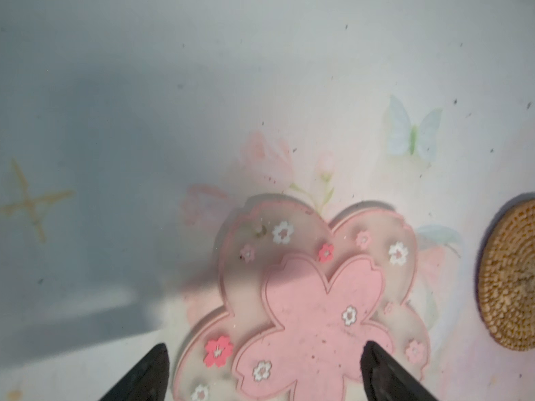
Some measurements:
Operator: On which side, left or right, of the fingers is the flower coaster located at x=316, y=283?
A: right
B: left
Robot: A
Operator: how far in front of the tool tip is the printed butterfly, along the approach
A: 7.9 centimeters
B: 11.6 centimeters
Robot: A
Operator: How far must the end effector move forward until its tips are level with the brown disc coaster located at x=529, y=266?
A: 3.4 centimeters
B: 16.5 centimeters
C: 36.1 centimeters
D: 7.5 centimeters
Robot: D
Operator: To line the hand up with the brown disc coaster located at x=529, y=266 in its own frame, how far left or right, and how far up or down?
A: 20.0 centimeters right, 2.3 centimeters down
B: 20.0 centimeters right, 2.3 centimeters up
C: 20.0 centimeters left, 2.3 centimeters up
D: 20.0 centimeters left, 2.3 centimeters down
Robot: A
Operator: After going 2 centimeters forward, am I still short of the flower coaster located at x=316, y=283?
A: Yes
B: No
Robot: A
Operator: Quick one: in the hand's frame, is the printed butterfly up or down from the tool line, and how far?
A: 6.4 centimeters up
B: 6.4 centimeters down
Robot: A
